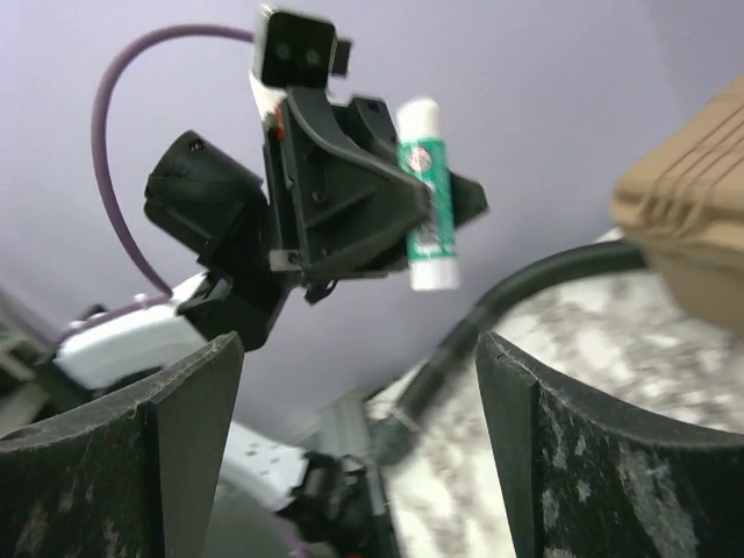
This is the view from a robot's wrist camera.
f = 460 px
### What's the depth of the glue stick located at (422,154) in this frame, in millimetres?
Roughly 181 mm.

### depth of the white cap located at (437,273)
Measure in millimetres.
Roughly 181 mm.

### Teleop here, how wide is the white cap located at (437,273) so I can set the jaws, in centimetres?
Roughly 1.2 cm.

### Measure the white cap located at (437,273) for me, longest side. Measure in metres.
Roughly 0.019 m.

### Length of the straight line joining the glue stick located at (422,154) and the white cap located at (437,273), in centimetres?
Roughly 4.8 cm.

